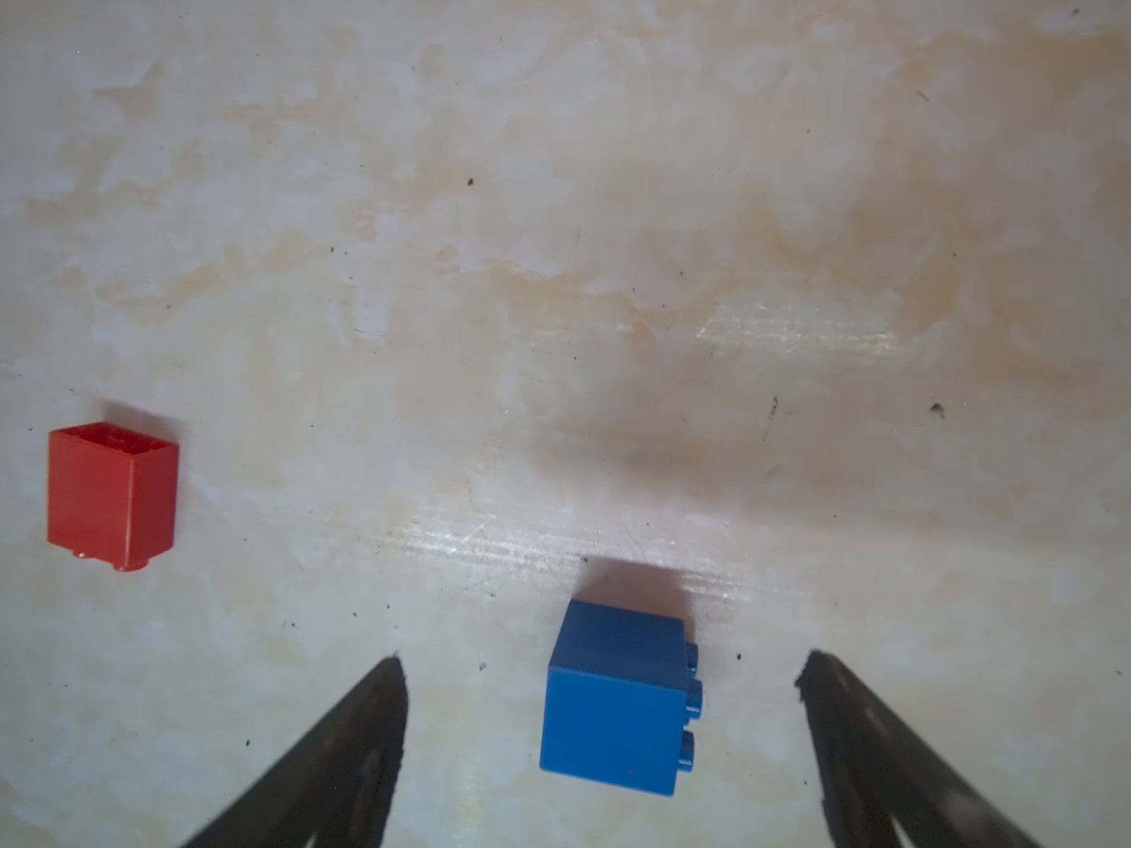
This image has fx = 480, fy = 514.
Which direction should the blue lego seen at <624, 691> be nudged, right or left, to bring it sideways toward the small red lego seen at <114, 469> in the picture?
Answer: left
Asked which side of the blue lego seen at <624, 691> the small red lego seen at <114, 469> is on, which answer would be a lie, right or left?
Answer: right
